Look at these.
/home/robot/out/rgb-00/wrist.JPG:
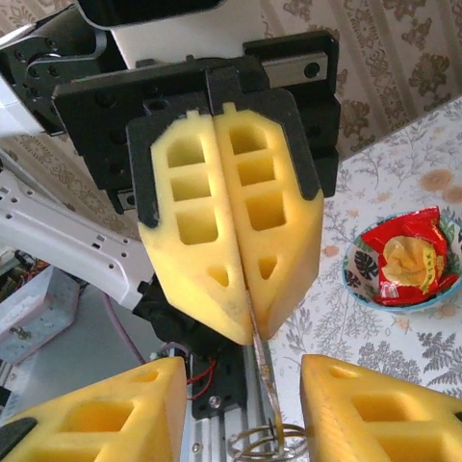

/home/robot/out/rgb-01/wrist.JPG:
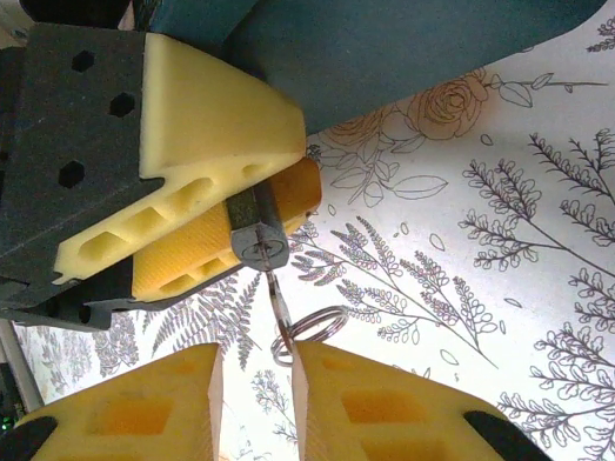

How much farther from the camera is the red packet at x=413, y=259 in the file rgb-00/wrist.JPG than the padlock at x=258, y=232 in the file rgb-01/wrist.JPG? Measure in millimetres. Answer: 280
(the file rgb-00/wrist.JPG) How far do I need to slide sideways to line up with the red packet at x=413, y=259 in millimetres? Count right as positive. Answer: 179
